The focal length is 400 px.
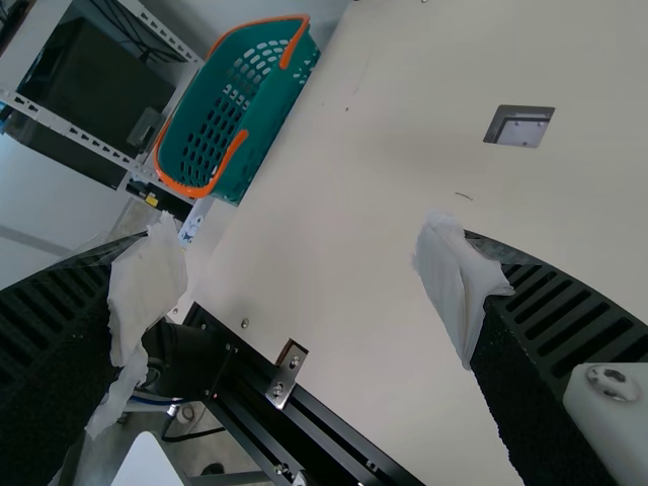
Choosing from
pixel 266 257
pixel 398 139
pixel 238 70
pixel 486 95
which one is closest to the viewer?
pixel 486 95

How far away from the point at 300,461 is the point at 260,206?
0.375 m

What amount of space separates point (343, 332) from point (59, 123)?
3.132ft

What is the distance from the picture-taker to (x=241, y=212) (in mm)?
676

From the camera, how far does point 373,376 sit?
431mm

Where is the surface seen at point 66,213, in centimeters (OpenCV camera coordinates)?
(-151.9, -17.6, 231.4)

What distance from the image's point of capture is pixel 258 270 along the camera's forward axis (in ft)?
1.963

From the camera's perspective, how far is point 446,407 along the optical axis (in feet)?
1.234

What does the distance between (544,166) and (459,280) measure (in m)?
0.389

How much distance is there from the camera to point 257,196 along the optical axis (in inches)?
26.16

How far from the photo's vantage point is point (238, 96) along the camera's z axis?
2.884 feet

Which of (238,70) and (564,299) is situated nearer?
(564,299)

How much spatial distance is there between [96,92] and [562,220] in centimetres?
115.2

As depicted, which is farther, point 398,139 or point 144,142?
point 144,142

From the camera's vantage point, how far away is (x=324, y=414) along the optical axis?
0.453m

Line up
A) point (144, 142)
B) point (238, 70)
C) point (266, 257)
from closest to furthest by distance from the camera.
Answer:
point (266, 257), point (238, 70), point (144, 142)

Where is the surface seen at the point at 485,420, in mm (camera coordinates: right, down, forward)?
(144, 159, 353)

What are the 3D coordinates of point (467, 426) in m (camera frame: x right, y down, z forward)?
(0.130, 0.167, 0.359)

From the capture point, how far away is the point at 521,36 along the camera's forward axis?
0.478 m

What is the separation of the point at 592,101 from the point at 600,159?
0.069 m

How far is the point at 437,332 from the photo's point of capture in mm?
406

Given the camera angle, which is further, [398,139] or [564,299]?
[398,139]

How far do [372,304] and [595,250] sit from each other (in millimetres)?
227
